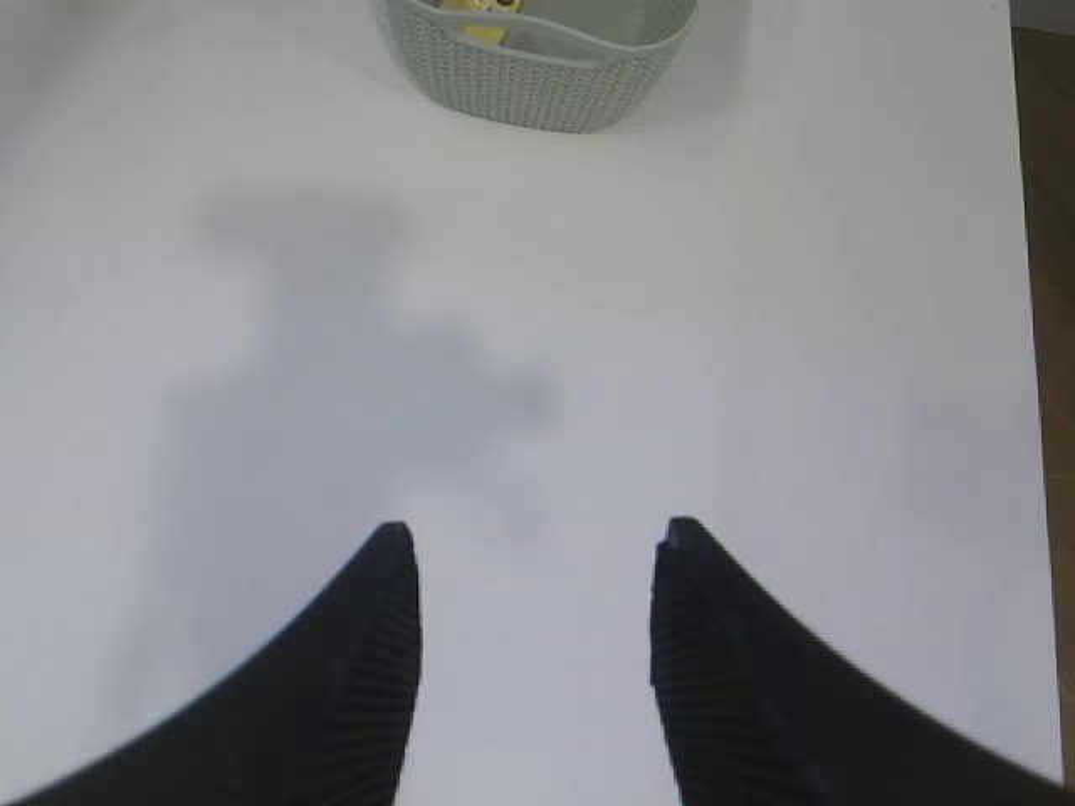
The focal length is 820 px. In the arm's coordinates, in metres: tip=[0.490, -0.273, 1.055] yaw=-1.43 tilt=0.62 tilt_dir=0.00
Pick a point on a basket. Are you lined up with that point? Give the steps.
Basket: at (576, 62)
Spot straight below the gripper: (465, 536)
Gap right in the image ≈ 0.047 m
Gap up in the image ≈ 0.210 m
Image right, in the arm's axes = (cos(yaw), sin(yaw)) = (cos(-1.43), sin(-1.43)) = (0.140, -0.990)
Image up, in the arm's axes = (-sin(yaw), cos(yaw)) = (0.990, 0.140)
Move = gap right · image right + gap up · image up = 0.047 · (0.140, -0.990) + 0.210 · (0.990, 0.140) = (0.214, -0.017) m
Goal = tip + move = (0.490, -0.273) + (0.214, -0.017) = (0.704, -0.290) m
Length of the move = √(0.214² + (-0.017)²) = 0.215 m
Lined up (within 0.02 m)? 0.215 ≥ 0.02, so no
